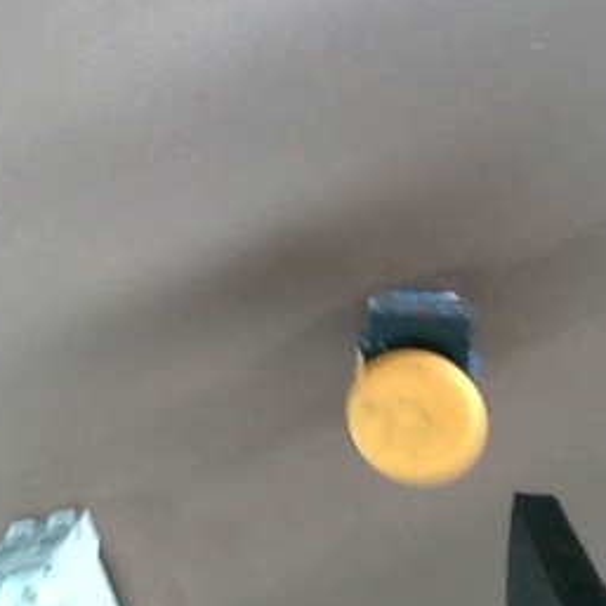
> From this photo, how wide is the yellow button, in cm? A rough figure will do.
4
> What's the camera's distance to the yellow button, in cm? A rough figure will do.
26
